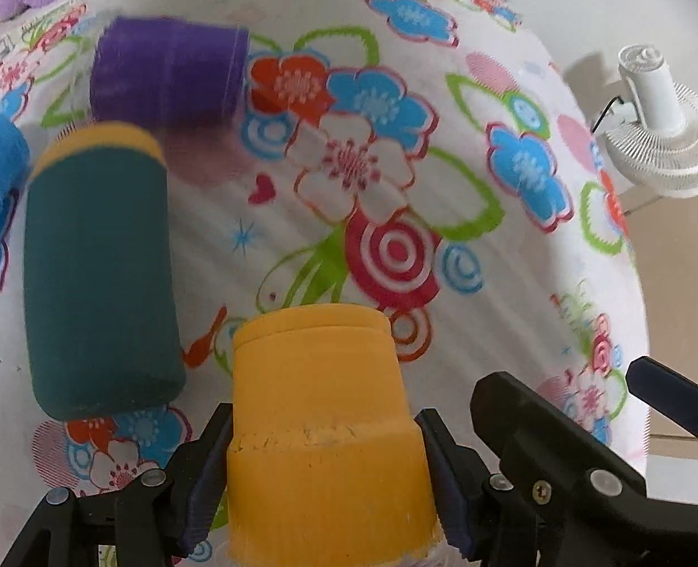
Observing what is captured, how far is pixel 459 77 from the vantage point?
22.4 centimetres

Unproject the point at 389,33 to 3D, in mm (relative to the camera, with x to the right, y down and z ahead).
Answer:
(36, -201, 222)

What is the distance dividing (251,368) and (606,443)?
0.810 feet

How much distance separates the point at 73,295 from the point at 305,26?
0.238 meters

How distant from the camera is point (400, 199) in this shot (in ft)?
0.591

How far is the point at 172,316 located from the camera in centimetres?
11.6

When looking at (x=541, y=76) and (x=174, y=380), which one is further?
(x=541, y=76)

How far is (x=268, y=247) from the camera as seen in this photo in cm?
15.8

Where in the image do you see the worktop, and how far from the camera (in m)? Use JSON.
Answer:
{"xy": [518, 289], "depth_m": 0.185}

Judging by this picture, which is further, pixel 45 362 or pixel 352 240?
pixel 352 240

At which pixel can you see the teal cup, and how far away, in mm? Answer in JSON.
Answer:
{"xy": [97, 278], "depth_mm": 93}

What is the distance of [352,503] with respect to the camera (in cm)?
7.1

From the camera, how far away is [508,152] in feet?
0.696

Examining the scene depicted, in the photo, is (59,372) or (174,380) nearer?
(59,372)

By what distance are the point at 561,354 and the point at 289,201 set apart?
181 mm

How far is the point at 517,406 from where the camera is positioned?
71 mm

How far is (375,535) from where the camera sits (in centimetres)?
6.9

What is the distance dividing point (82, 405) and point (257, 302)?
3.43 inches

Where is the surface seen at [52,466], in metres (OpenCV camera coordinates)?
(-0.148, 0.088, 0.106)
